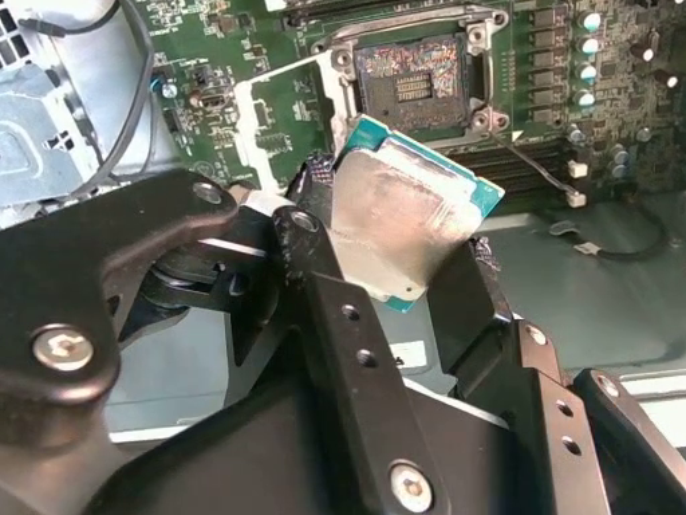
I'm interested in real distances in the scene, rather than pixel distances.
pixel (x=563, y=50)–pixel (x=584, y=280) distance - 12.3 cm
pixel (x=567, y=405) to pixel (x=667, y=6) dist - 25.9 cm
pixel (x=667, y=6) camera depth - 26.1 cm
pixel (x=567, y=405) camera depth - 9.3 cm
